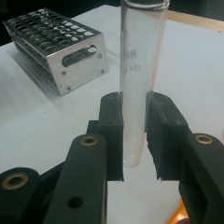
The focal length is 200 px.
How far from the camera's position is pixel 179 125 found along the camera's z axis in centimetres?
7.4

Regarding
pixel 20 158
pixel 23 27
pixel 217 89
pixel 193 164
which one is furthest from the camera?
pixel 23 27

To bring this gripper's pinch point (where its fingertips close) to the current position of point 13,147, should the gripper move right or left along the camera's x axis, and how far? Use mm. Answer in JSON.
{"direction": "left", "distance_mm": 147}

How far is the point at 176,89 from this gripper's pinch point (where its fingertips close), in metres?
0.225

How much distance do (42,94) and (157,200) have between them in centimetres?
25.8

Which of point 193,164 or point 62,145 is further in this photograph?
point 62,145

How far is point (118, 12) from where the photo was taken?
0.600m

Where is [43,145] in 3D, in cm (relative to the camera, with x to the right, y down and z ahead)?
(-9.1, 4.4, 27.4)

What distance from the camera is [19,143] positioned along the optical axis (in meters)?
0.284

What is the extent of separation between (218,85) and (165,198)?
0.658 ft

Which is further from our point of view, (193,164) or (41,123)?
(41,123)

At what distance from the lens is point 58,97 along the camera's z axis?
0.345 metres

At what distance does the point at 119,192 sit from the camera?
211 millimetres

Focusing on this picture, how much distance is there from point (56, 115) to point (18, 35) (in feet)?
0.661

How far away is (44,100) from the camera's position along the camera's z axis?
346 millimetres

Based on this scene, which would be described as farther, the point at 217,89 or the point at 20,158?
the point at 217,89

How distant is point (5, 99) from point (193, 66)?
1.102ft

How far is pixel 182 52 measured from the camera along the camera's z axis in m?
0.389

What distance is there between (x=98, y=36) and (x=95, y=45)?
14 millimetres

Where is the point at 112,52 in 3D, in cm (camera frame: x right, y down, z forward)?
(0.1, -12.5, 42.9)

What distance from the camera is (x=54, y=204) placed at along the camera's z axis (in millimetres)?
46

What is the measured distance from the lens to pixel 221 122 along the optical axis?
0.835ft

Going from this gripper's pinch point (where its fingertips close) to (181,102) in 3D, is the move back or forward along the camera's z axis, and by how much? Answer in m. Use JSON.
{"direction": "forward", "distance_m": 0.181}

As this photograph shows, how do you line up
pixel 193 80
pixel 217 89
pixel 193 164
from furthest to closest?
pixel 193 80 > pixel 217 89 > pixel 193 164

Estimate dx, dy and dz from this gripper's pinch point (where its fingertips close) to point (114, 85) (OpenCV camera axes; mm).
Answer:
(-9, -52, 234)

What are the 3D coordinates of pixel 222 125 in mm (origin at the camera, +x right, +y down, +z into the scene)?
(140, 17, 251)

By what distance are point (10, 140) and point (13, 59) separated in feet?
0.842
